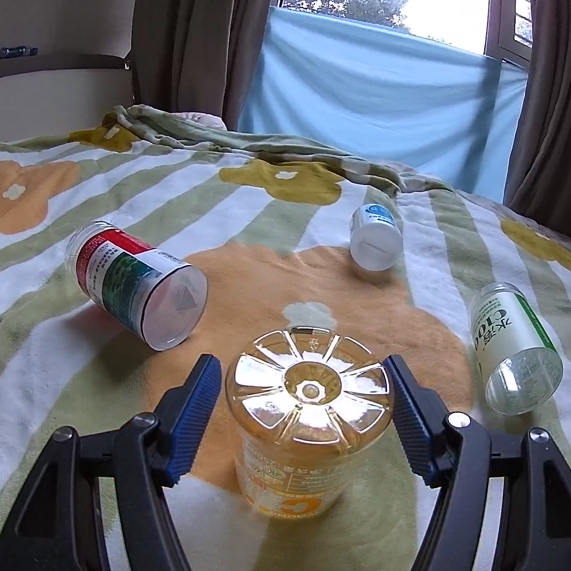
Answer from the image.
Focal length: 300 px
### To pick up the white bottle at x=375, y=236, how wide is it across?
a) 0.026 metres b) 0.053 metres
b)

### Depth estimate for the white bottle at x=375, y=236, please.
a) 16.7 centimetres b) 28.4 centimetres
b)

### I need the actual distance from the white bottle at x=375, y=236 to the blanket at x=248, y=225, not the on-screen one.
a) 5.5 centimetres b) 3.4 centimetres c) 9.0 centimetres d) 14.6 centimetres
d)

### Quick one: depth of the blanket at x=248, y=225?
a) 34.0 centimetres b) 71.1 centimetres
a)

